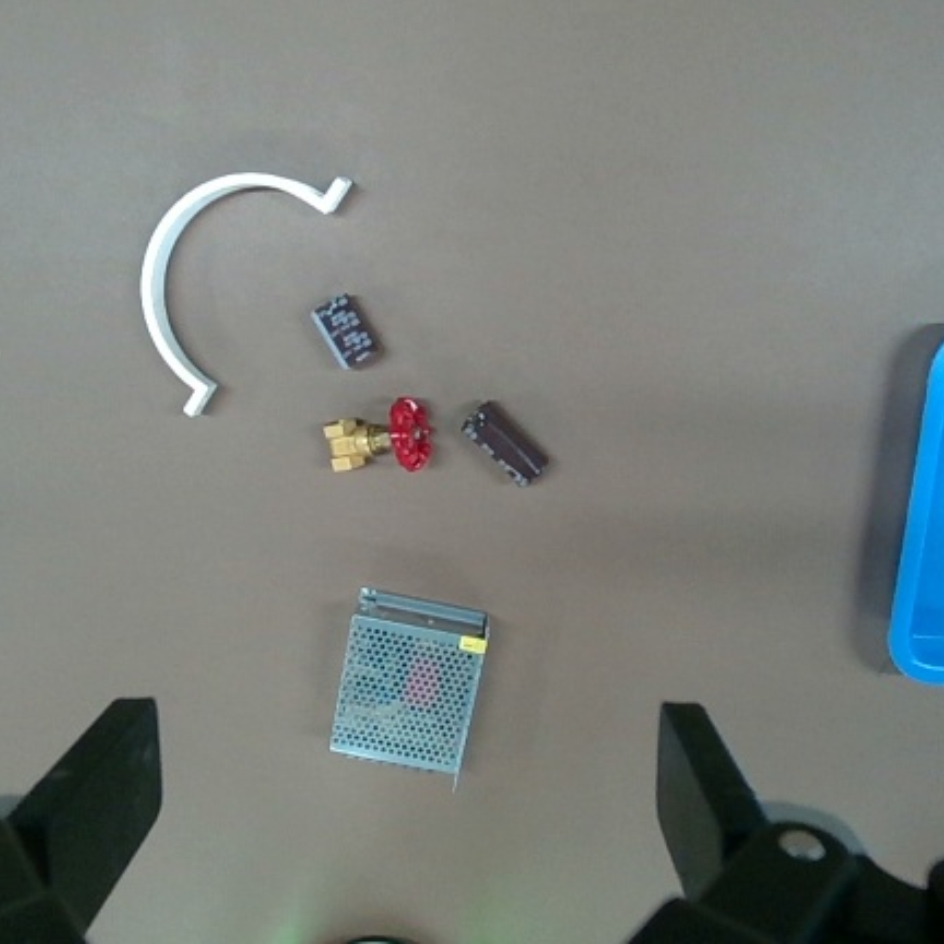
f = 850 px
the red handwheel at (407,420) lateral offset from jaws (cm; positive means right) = -2.8
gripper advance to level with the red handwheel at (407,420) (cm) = 42.3
